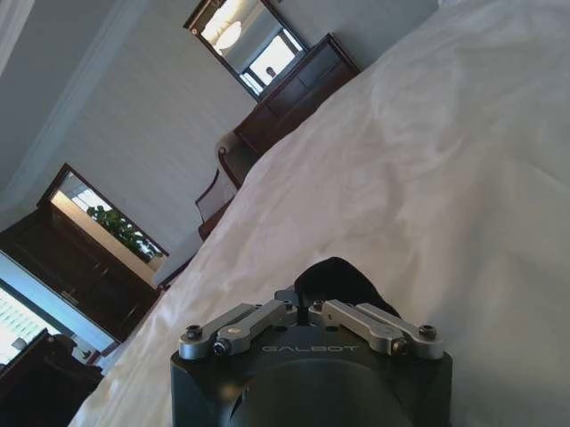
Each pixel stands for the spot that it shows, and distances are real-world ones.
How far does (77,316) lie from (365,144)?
4.922 meters

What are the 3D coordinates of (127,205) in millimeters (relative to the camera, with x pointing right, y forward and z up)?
(-1945, 4420, 152)

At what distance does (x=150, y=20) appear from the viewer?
333.6 cm

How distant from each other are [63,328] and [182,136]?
3.021 m

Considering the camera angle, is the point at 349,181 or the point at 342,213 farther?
the point at 349,181

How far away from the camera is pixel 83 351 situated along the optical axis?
4665 millimetres

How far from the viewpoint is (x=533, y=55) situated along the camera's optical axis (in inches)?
13.80

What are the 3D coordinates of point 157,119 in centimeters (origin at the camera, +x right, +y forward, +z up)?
(-135.6, 380.9, 106.8)

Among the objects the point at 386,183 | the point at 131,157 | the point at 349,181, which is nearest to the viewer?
the point at 386,183

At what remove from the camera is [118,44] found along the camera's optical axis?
3.480 metres

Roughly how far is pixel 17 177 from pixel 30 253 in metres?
0.982

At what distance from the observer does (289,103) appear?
300.4 centimetres

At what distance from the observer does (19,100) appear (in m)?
3.201

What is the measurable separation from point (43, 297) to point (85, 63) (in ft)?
9.466

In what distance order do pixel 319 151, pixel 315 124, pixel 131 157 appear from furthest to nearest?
1. pixel 131 157
2. pixel 315 124
3. pixel 319 151

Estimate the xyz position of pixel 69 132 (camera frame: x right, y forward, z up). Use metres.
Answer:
(-2.487, 4.080, 1.003)

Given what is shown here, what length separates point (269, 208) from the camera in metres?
0.668

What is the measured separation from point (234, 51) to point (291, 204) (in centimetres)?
317.4

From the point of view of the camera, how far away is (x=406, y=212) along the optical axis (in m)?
0.309

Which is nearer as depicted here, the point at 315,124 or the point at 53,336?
the point at 315,124

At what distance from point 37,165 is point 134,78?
181.2 cm

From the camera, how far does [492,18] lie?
0.514m

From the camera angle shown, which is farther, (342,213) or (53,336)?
(53,336)
